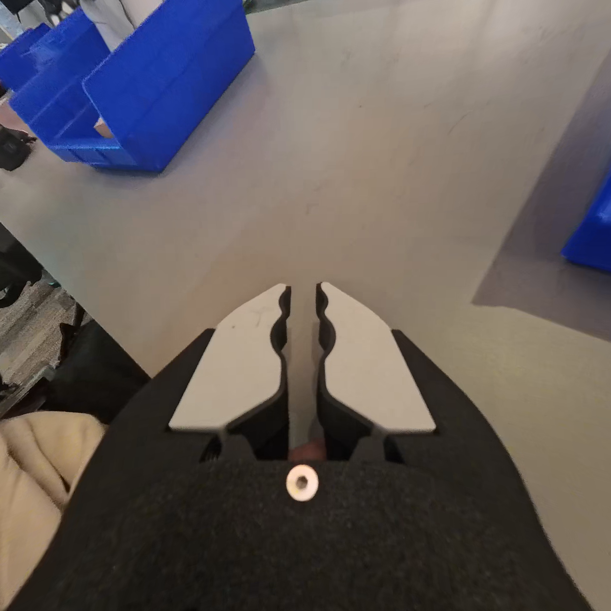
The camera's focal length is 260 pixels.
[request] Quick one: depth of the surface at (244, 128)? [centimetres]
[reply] I'd say 31.6 cm.
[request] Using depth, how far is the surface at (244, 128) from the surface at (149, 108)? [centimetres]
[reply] approx 11.0 cm
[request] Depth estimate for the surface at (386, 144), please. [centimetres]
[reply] About 22.3 cm.
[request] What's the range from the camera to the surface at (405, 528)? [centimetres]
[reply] The camera is 4.4 cm from the surface at (405, 528).
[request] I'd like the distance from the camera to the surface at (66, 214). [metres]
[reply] Depth: 0.376 m.
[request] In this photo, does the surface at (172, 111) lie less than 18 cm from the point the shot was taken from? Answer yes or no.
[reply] no
